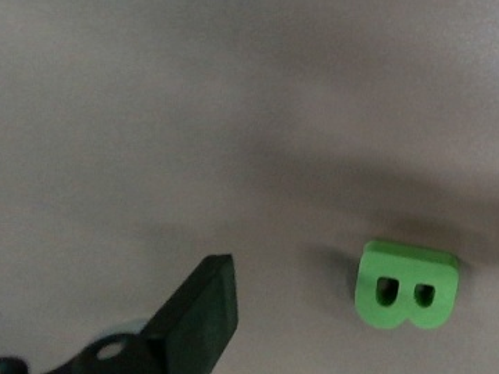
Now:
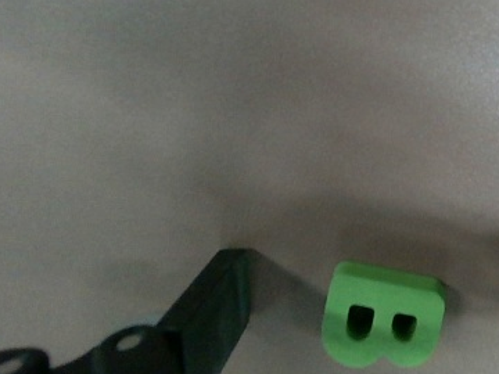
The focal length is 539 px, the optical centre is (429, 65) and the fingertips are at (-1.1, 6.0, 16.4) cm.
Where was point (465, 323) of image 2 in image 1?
[476, 289]
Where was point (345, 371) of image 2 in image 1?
[375, 332]
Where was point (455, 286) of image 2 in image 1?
[467, 259]
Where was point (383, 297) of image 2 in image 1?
[405, 270]
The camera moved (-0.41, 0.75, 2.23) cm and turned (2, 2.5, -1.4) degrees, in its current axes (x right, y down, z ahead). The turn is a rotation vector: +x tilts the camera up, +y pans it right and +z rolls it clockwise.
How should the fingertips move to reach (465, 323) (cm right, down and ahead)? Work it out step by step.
Same point in image 1: (476, 289)
Lens distortion: small
Corrected for the turn = (476, 289) rotated by (-2, -2.5, 1.4) degrees = (447, 312)
Disparity in x = 447 - 465 = -18 px
Pixels from centre = 447 - 429 = 18 px
Depth = (focal length * move right - pixels from centre * move ahead) / disparity = (539 * (-0.41) - 18 * 2.23) / (-18) = (-220.99 - 40.14) / (-18) = -261.13 / (-18) = 14.5 cm
Right of the camera = (x - centre x) * depth / focal length = (465 - 429) * 14.5 / 539 = 1.0 cm
Down from the camera = (y - centre y) * depth / focal length = (323 - 65) * 14.5 / 539 = 6.9 cm
From the fingertips = (right, down, depth) - fingertips = (1.0, 6.9, 14.5) - (-1.1, 6.0, 16.4) = (2.1, 0.9, -1.9) cm
Is that point where the fingertips would close? maybe
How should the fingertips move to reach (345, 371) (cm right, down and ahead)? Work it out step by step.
Same point in image 1: (375, 332)
Lens distortion: small, but the shift is too small to rely on once the turn is undone
Depth by eye ≈ 14.7 cm
Right of the camera ≈ -2.3 cm
Down from the camera ≈ 8.5 cm
From the fingertips = (right, down, depth) - fingertips = (-2.3, 8.5, 14.7) - (-1.1, 6.0, 16.4) = (-1.2, 2.5, -1.7) cm
Is that point where the fingertips would close? no
